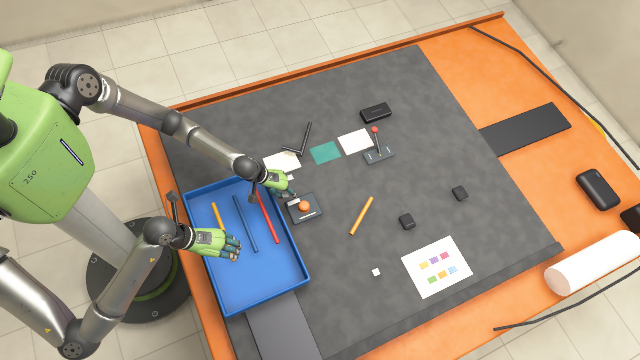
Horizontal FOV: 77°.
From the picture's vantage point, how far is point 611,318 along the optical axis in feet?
7.313

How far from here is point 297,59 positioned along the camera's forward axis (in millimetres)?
2804

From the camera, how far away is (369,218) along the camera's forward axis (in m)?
1.531

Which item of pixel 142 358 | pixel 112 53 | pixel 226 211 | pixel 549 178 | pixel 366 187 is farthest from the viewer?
pixel 112 53

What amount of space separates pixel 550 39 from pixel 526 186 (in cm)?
201.0

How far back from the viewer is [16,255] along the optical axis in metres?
2.051

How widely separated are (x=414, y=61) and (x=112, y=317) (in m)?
1.597

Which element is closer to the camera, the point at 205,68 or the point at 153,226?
the point at 153,226

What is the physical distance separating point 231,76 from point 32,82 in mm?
1207

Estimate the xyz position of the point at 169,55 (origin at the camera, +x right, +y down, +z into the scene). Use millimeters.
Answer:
(-1005, -831, 2704)

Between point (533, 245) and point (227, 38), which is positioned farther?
point (227, 38)

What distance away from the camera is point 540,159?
176.4cm

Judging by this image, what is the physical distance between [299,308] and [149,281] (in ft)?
3.093

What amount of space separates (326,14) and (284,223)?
2.122 metres

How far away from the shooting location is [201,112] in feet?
5.443

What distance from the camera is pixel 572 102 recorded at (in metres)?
1.929

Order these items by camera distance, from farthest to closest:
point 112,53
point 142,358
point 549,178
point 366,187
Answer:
point 112,53 → point 142,358 → point 549,178 → point 366,187

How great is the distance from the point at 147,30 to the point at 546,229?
8.800ft

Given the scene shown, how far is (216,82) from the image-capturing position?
2647 millimetres

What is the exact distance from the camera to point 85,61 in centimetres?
261.3

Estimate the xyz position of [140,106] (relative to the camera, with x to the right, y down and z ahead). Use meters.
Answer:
(-0.544, -0.223, 1.226)

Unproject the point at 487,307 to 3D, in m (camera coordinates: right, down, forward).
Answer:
(0.602, 0.458, 1.456)

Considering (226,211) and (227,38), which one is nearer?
(226,211)
